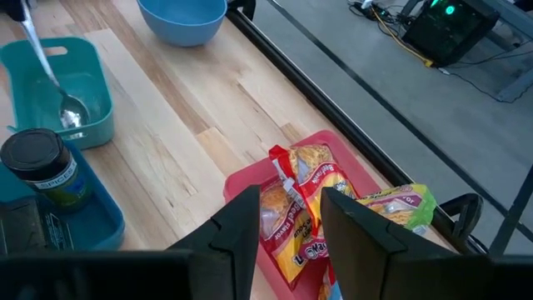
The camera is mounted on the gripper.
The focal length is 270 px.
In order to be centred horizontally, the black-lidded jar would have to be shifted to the right.
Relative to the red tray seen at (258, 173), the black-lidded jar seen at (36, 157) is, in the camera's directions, 0.189 m left, 0.023 m up and 0.106 m back.
